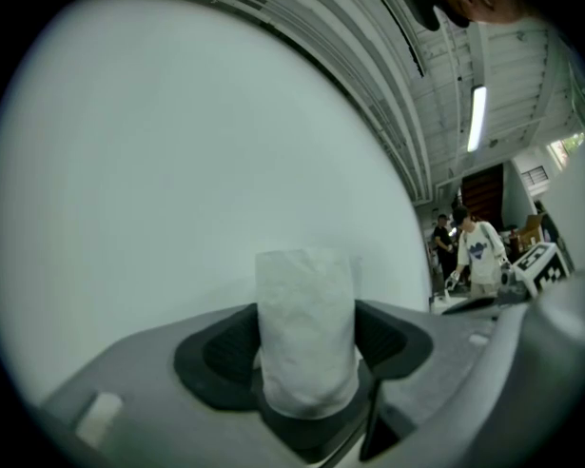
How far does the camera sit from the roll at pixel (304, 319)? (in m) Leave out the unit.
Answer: 0.095
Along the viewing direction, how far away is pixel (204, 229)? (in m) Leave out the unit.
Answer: 0.113
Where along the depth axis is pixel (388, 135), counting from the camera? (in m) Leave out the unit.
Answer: 1.366
